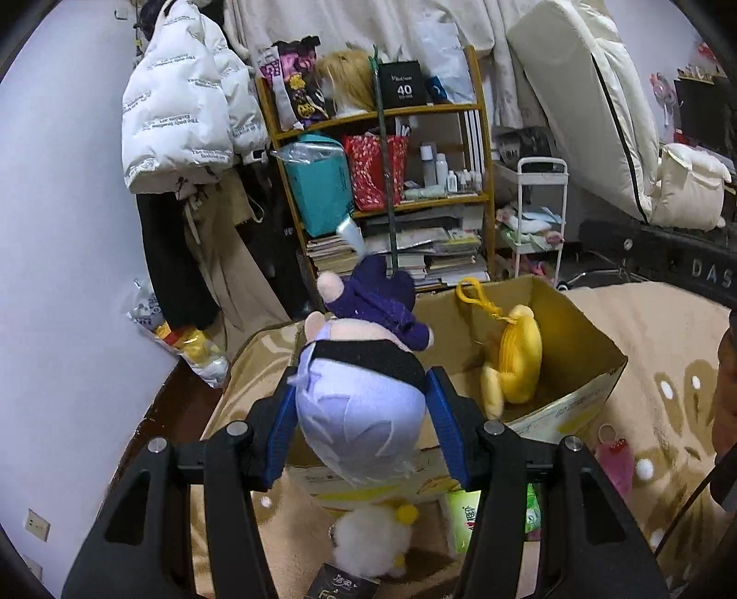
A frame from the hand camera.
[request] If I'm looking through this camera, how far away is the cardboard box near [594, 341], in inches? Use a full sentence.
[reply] From the viewpoint of this photo, the cardboard box near [594, 341] is 6.8 in away.
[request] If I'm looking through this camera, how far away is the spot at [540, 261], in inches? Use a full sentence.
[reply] From the viewpoint of this photo, the spot at [540, 261] is 46.5 in away.
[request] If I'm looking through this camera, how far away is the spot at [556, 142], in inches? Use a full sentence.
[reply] From the viewpoint of this photo, the spot at [556, 142] is 31.0 in away.
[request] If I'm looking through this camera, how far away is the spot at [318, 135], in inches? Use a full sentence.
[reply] From the viewpoint of this photo, the spot at [318, 135] is 30.6 in away.
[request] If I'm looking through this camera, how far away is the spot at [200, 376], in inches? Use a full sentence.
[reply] From the viewpoint of this photo, the spot at [200, 376] is 37.0 in away.
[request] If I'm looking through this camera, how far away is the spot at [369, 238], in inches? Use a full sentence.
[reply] From the viewpoint of this photo, the spot at [369, 238] is 39.1 in away.
